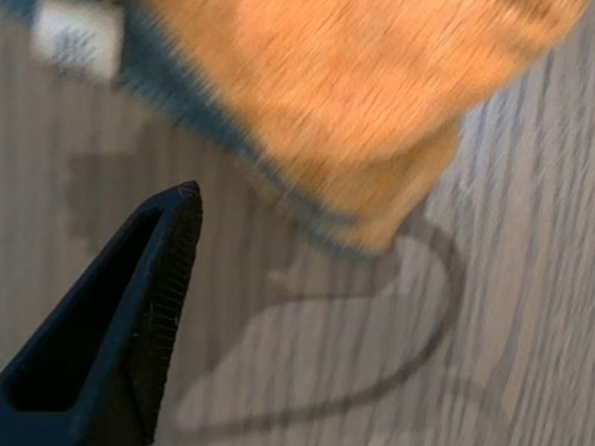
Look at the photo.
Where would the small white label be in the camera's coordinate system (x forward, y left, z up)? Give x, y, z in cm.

[18.7, 8.0, 5.7]

